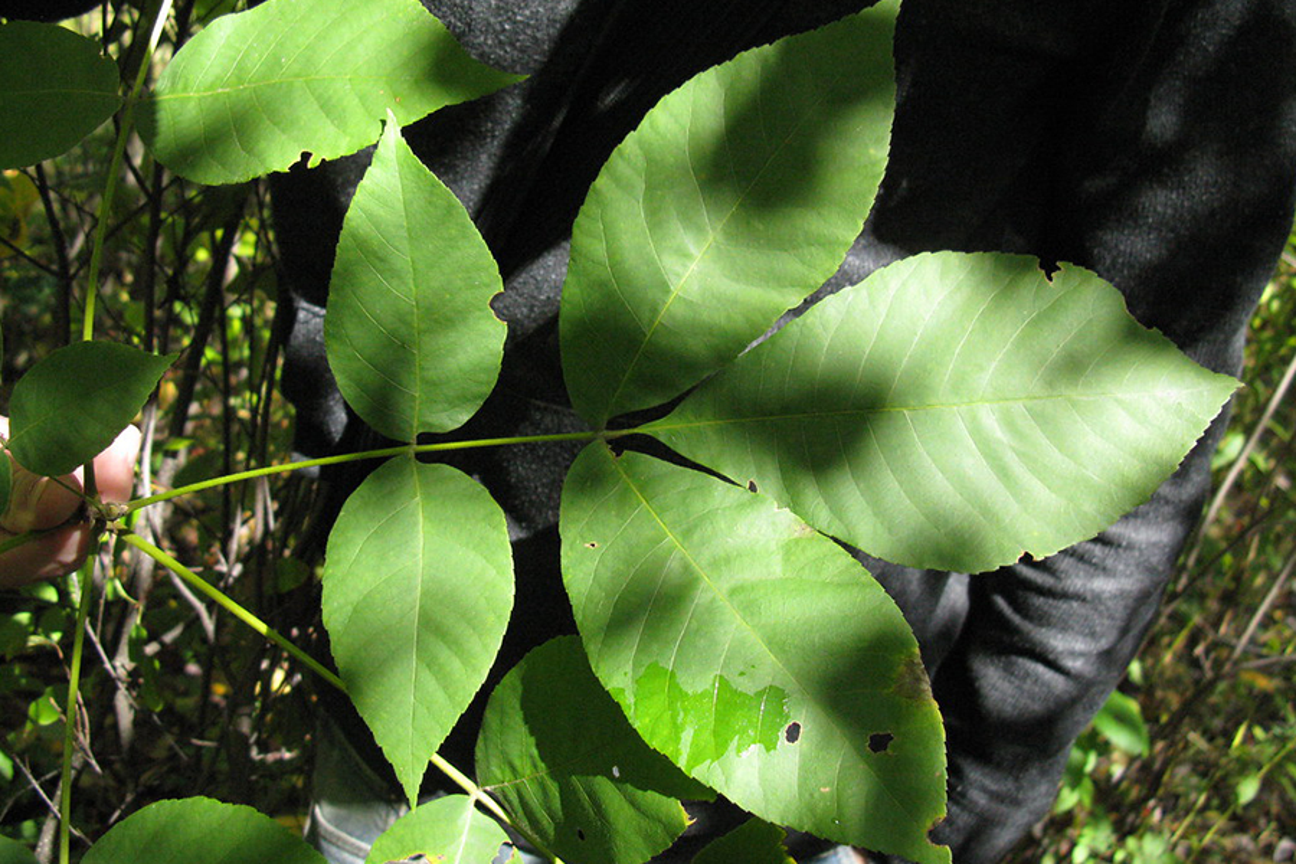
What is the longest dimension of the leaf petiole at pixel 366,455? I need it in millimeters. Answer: roughly 149 millimeters
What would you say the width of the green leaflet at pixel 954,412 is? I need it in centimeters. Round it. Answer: roughly 8 centimeters
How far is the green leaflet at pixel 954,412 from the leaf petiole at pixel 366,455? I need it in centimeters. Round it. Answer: roughly 16 centimeters
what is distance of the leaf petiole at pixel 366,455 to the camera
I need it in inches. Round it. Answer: roughly 13 inches
